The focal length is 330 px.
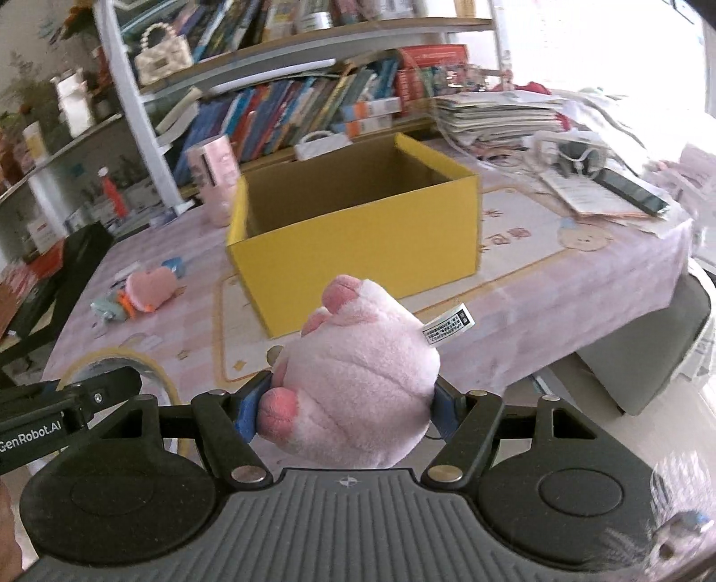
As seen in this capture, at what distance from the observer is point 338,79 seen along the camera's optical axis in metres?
0.729

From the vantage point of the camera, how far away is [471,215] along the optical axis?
0.313m

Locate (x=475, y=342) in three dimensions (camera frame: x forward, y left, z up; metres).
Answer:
(0.335, -0.137, -0.047)

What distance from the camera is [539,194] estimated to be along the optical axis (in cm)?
47.8

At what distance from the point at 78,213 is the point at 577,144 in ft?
4.376

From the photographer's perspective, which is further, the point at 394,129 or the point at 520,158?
the point at 394,129

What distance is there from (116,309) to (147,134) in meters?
0.445

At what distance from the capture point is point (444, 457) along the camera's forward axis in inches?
2.47

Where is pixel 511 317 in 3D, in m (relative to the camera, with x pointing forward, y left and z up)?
(0.329, -0.177, -0.021)

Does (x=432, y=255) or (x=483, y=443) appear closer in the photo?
(x=483, y=443)

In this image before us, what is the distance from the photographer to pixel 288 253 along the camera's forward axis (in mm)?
289

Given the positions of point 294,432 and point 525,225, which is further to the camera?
point 525,225

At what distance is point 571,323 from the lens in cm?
37.3

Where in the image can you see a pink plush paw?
[358, 381]

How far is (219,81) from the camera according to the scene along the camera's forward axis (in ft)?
2.264

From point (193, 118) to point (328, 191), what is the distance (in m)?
0.481

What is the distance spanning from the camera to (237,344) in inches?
13.97

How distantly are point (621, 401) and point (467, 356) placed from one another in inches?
37.48
